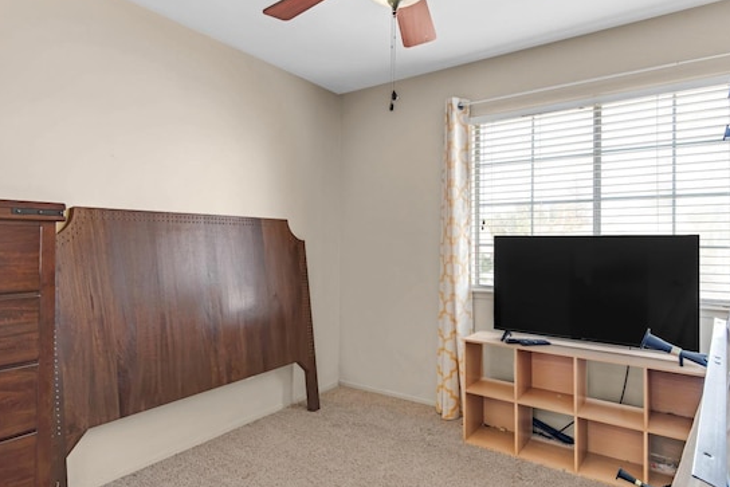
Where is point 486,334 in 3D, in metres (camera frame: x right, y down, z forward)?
(0.82, 0.62, 2.97)

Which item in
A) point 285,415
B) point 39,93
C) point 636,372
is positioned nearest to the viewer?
point 39,93

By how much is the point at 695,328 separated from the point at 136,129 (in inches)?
125

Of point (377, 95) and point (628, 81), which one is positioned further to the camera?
point (377, 95)

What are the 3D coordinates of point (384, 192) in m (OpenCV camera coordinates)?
(0.16, -0.42, 3.69)

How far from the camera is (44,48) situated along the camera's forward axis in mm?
2098

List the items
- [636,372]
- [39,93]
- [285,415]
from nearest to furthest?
[39,93], [636,372], [285,415]

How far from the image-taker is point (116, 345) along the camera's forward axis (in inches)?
88.1

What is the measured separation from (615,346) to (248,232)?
240 centimetres

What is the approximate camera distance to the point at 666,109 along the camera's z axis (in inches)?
103

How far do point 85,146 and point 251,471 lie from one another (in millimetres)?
1934

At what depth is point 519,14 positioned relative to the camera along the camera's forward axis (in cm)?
257

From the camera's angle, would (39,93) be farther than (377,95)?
No

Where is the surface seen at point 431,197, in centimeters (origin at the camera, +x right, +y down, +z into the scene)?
(52, -35, 344)

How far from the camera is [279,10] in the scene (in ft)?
5.92

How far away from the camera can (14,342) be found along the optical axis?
4.98 feet

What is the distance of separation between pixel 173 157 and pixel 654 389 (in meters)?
3.09

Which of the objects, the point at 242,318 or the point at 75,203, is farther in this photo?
the point at 242,318

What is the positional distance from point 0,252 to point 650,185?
10.4ft

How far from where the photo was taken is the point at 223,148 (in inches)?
116

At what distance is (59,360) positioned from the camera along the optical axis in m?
2.01

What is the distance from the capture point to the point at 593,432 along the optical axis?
8.57 feet

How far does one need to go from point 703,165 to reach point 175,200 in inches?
120
